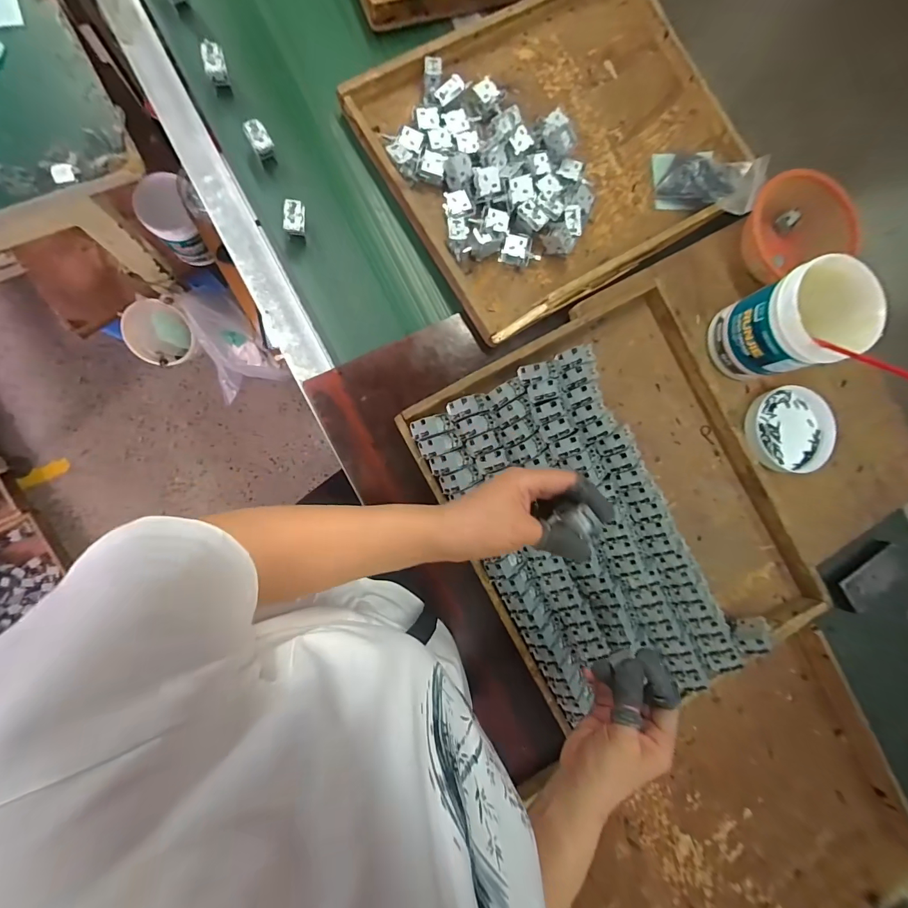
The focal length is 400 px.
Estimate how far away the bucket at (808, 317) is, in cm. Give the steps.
Endpoints: (707, 350), (884, 292)
Real size ≈ 24.3 cm
Apparent size = √((884 − 707)² + (350 − 292)²) = 186 px
Depth = focal length × real size / apparent size = 400 × 24.3 / 186 = 52.3 cm
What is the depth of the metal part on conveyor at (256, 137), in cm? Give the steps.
Endpoints: (249, 119), (269, 159)
Real size ≈ 5.9 cm
Apparent size = √((269 − 249)² + (159 − 119)²) = 45 px
Depth = focal length × real size / apparent size = 400 × 5.9 / 45 = 52.4 cm
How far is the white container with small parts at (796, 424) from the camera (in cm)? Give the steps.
Endpoints: (743, 430), (837, 430)
Real size ≈ 14.0 cm
Apparent size = 837 − 743 = 94 px
Depth = focal length × real size / apparent size = 400 × 14.0 / 94 = 59.6 cm
